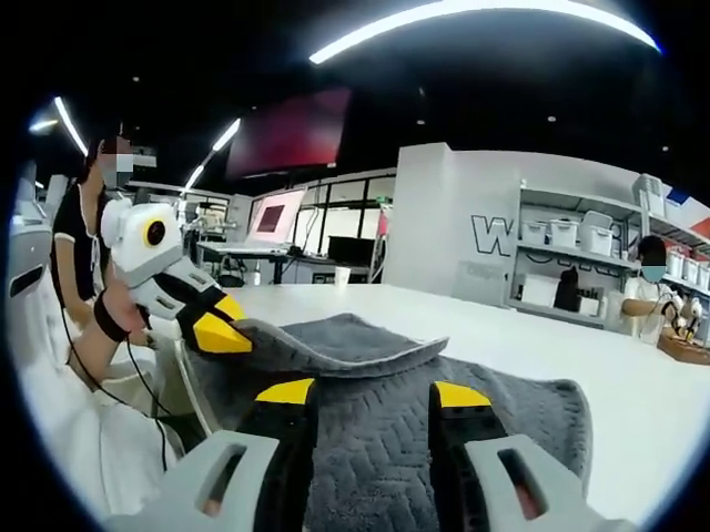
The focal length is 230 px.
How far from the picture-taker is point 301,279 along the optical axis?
2.547 meters

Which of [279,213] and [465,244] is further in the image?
[465,244]

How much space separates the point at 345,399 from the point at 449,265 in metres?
2.730

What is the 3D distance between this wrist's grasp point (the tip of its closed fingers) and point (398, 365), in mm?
182

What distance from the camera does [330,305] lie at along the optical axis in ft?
2.128

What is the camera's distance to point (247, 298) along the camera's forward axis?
22.29 inches

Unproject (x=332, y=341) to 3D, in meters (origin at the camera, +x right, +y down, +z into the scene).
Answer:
(-0.055, 0.102, 0.358)

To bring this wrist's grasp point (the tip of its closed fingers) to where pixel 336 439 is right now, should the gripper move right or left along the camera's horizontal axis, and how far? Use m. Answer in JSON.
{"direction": "left", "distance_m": 0.036}

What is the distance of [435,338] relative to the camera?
1.527 feet

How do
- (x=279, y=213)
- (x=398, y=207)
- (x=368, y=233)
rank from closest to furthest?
(x=279, y=213) < (x=398, y=207) < (x=368, y=233)

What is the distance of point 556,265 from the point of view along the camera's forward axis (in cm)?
201.2

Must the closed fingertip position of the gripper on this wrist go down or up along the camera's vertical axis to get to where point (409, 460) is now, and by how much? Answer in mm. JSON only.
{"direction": "down", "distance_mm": 85}

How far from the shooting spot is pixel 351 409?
202mm

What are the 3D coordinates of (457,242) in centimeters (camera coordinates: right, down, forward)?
(110.4, -43.0, 269.3)

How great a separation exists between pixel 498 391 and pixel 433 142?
11.332ft

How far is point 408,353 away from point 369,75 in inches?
112.22

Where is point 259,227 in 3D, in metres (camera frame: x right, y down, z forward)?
(-0.464, -0.214, 0.917)

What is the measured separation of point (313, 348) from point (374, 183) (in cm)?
422.3

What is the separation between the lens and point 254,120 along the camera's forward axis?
0.811m

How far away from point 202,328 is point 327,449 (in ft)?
0.446

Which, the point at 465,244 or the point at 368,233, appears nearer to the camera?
the point at 465,244

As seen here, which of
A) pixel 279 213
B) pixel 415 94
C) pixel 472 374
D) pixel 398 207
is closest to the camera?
pixel 472 374

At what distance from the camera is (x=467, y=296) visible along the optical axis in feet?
8.453

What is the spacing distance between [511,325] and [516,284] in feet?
5.932

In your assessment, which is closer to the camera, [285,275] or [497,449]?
[497,449]

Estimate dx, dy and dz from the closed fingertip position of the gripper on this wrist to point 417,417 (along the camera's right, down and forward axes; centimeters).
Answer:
(3.9, 8.3, 7.1)

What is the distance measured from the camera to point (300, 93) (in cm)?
73.1
